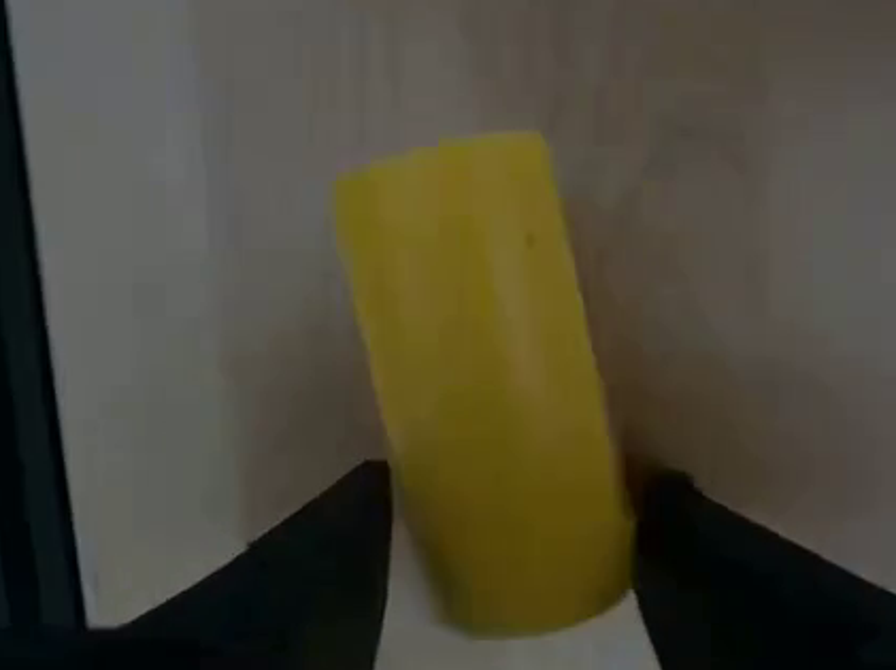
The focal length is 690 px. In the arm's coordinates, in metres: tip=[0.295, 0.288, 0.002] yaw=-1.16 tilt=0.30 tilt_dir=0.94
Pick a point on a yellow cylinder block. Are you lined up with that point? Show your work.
Yellow cylinder block: pixel (482, 371)
Going straight down, the gripper lands at: (510, 479)
Error right in the picture ≈ -0.002 m
Error up in the picture ≈ 0.020 m
Picture right, in the arm's axes = (cos(yaw), sin(yaw)) = (cos(-1.16), sin(-1.16)) = (0.399, -0.917)
Picture up, in the arm's axes = (-sin(yaw), cos(yaw)) = (0.917, 0.399)
Move = error right × picture right + error up × picture up = -0.002 × (0.399, -0.917) + 0.020 × (0.917, 0.399) = (0.018, 0.010) m
New position = tip + move = (0.295, 0.288) + (0.018, 0.010) = (0.313, 0.298) m
Length of the move = √(0.018² + 0.010²) = 0.021 m
Lined up (within 0.02 m)? 0.021 ≥ 0.02, so no
